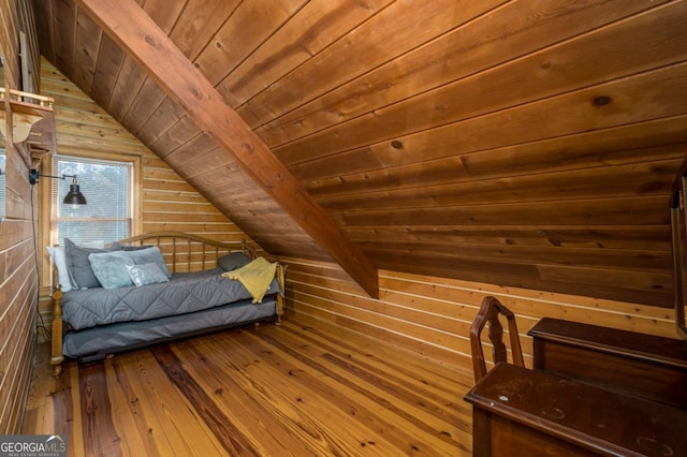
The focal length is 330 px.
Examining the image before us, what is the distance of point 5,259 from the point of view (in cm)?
125

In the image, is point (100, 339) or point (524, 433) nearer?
point (524, 433)

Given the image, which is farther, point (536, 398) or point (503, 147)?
point (503, 147)

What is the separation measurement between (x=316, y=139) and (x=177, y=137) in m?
1.72

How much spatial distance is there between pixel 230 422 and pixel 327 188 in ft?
5.11

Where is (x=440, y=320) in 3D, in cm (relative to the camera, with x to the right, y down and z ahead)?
(76, 72, 261)

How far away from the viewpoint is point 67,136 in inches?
129

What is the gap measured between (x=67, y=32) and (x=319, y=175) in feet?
7.13

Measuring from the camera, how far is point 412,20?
116cm

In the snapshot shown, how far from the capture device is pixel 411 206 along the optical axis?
6.73ft

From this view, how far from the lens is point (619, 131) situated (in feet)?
3.66

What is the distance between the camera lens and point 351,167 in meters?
2.04

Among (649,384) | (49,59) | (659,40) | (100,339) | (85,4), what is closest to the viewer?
(659,40)

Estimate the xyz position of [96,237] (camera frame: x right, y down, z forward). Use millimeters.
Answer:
(-2612, 96, 3521)

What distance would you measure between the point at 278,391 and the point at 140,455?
32.7 inches

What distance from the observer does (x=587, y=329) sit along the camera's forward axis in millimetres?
1520

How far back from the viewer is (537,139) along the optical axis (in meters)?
1.29

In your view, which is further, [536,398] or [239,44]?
[239,44]

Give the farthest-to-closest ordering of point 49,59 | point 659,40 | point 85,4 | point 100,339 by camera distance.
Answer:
1. point 49,59
2. point 100,339
3. point 85,4
4. point 659,40

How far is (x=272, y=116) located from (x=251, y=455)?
1822 mm

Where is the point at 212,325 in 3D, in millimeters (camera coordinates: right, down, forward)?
(-1259, 930, 3193)

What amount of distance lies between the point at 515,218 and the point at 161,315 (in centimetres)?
288

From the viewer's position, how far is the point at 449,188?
1.75 meters
